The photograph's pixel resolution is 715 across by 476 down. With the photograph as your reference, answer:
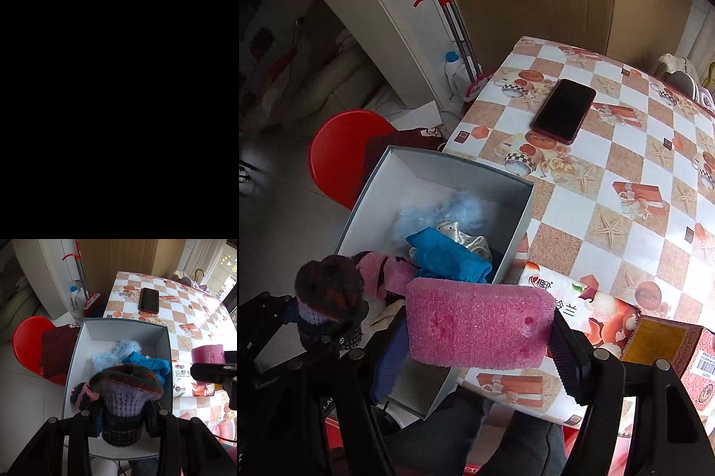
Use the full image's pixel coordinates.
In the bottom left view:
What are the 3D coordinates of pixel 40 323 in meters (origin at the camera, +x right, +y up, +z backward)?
(-0.456, 0.206, -0.519)

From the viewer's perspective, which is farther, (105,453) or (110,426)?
(105,453)

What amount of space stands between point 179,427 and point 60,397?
963mm

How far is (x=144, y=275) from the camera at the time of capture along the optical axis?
0.498m

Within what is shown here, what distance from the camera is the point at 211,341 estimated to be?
355 millimetres

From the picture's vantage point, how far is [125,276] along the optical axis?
0.489m

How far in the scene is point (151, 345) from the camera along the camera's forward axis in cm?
33.5

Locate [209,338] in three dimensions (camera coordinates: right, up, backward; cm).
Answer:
(38.7, 9.1, -36.1)

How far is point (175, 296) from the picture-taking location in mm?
447

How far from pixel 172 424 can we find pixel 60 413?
97.7 centimetres

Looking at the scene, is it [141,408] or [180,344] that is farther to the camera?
[180,344]

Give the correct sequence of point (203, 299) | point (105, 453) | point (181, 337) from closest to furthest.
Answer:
point (105, 453) < point (181, 337) < point (203, 299)

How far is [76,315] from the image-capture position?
1.112 meters

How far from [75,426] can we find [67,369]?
1.915 ft

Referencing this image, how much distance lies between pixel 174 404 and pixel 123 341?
0.757 feet

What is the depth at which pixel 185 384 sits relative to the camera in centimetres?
22.9

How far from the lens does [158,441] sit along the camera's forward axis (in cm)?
19.6

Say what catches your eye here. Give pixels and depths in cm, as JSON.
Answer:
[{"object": "pink striped knit", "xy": [84, 393], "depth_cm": 20.8}, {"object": "dark phone", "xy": [149, 300], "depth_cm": 41.0}, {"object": "grey open box", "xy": [169, 355], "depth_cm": 22.2}, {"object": "blue cloth", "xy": [150, 364], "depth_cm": 19.2}, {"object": "printed tissue pack", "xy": [190, 383], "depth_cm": 23.0}, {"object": "knitted beanie", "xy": [126, 384], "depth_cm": 7.6}]
